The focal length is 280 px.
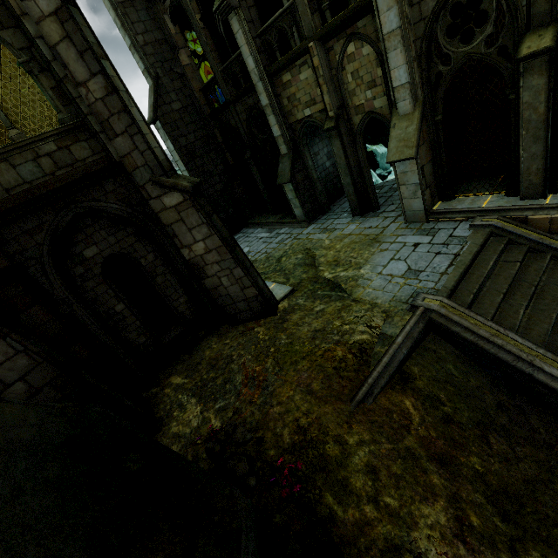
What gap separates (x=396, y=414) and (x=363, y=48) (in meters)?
10.5

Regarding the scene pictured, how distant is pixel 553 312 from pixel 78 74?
36.9 feet

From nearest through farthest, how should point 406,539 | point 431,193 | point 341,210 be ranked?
point 406,539
point 431,193
point 341,210

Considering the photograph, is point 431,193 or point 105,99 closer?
point 105,99

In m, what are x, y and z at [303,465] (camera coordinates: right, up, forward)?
(0.40, -3.00, 4.50)

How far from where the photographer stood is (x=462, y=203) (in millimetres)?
9305

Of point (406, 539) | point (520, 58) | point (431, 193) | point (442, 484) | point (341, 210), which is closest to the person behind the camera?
point (406, 539)

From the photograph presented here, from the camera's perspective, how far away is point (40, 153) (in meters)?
5.73

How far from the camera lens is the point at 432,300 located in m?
6.61

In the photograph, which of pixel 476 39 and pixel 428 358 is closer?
pixel 428 358

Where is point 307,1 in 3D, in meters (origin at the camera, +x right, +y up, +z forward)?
(0.93, 9.07, 9.12)

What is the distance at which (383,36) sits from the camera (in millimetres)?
7914

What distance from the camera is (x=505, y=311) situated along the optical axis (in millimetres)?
6504

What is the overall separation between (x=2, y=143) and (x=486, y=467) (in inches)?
973

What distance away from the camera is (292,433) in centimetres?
499

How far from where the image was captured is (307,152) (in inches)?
524

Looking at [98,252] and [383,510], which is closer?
[383,510]

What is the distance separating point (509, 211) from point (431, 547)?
8.40m

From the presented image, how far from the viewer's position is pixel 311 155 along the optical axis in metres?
13.5

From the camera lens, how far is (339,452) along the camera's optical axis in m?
4.62

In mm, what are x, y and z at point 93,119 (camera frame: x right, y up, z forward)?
(-3922, 3368, 5906)

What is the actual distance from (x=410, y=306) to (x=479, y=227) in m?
3.76

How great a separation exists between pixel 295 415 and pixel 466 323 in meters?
4.18
